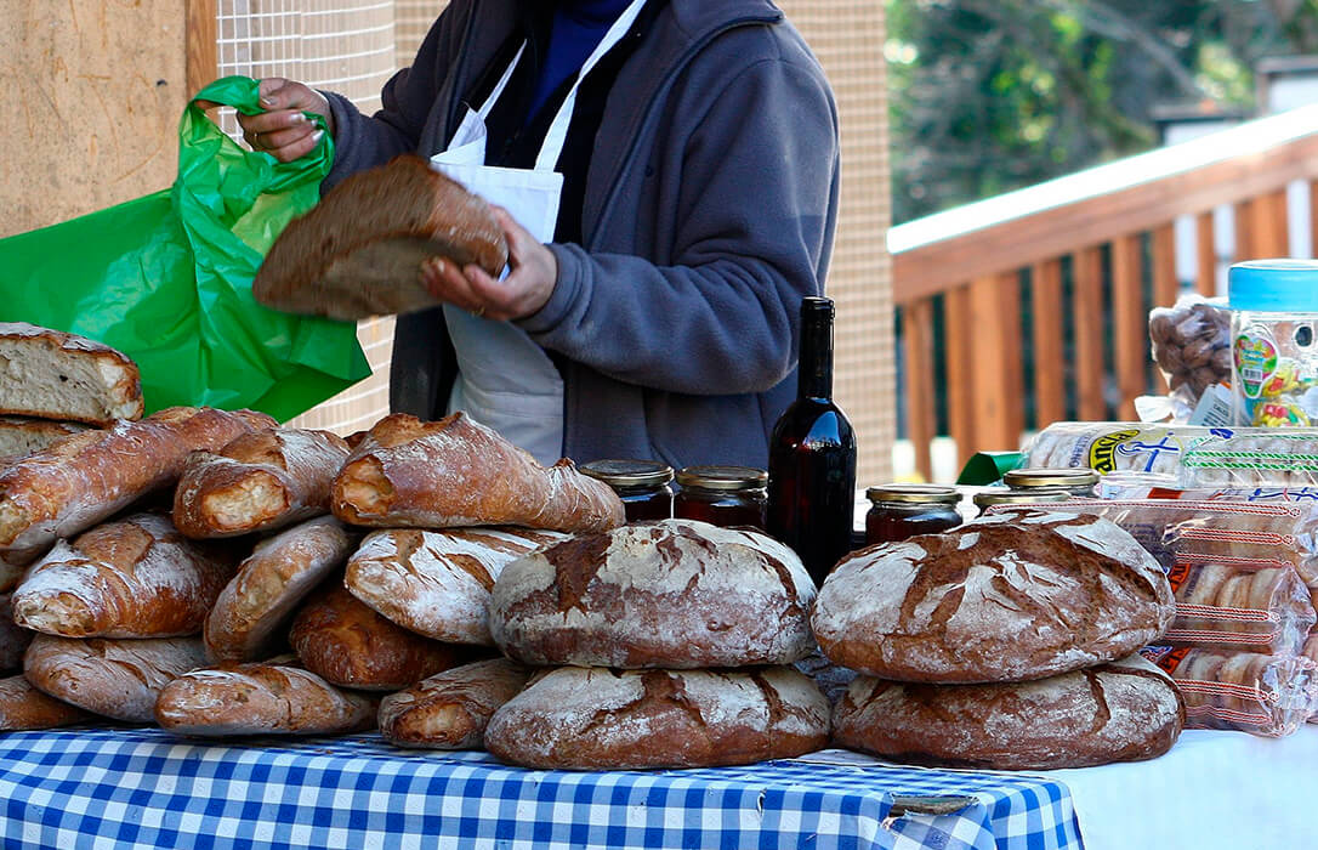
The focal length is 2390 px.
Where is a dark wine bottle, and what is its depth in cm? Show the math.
Position in the image: (812, 457)
Opposite edges: (814, 298), (814, 583)
Apparent span = 583 - 298 = 285 px
True span ≈ 30.1 cm
Distance from the camera = focal length × true span / apparent span = 2390 × 30.1 / 285 = 252.4 cm
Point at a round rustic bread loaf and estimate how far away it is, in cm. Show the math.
Position in the image: (994, 600)
Opposite edges: (812, 618), (1168, 584)
Apparent span = √((1168 - 812)² + (618 - 584)²) = 358 px
True span ≈ 32.6 cm
Distance from the camera = focal length × true span / apparent span = 2390 × 32.6 / 358 = 217.6 cm
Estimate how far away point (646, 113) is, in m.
3.096
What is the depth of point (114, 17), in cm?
351.6
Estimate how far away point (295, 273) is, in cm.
276.7
